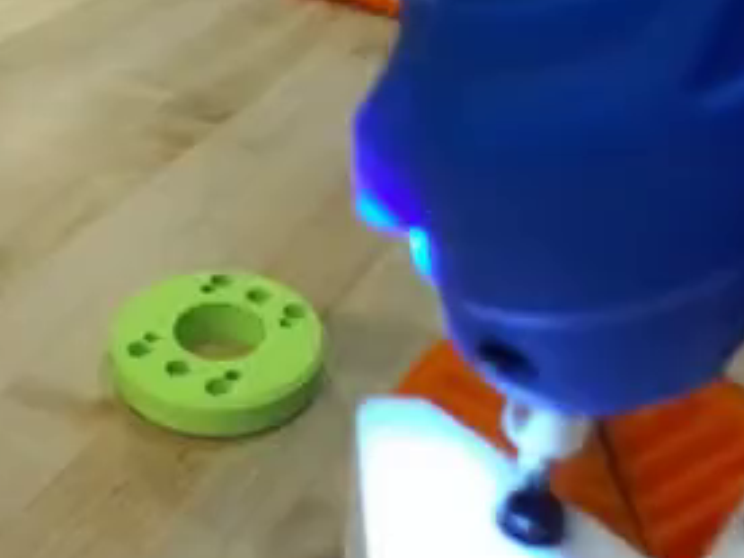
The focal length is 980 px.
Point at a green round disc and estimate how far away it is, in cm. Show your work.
Location: (219, 332)
Endpoints: (109, 354), (322, 354)
Apparent span = 322 - 109 = 213 px
Actual span ~ 8.6 cm
Distance from the camera = focal length * actual span / apparent span = 980 * 8.6 / 213 = 39.6 cm
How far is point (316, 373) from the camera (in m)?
0.40
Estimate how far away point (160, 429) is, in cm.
38.8
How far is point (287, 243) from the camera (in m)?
0.50
